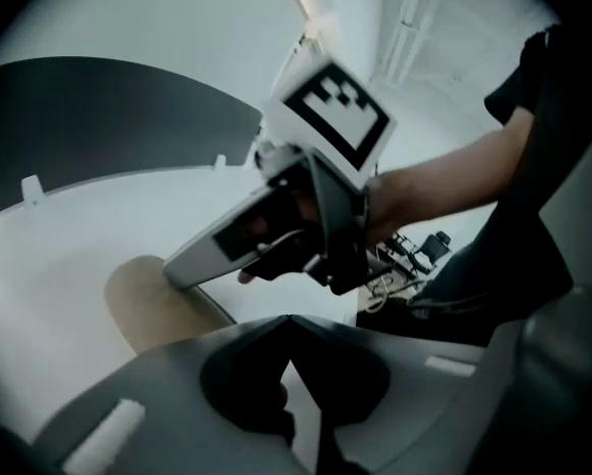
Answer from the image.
* **more distant: the point at <209, 215> or the point at <264, 236>:** the point at <209, 215>
* **extra camera distance the point at <307, 298> compared to the point at <283, 153>:** 148 millimetres
* **greater camera distance (the point at <284, 179>, the point at <384, 180>):** the point at <384, 180>
* **range to the point at <388, 183>:** 120 millimetres
* **range the point at <209, 215> to the point at <384, 180>:** 310 millimetres
* **the point at <388, 183> distance from the point at <283, 153>:** 91 millimetres
* **d(the point at <284, 179>, the point at <307, 298>):** 207 millimetres
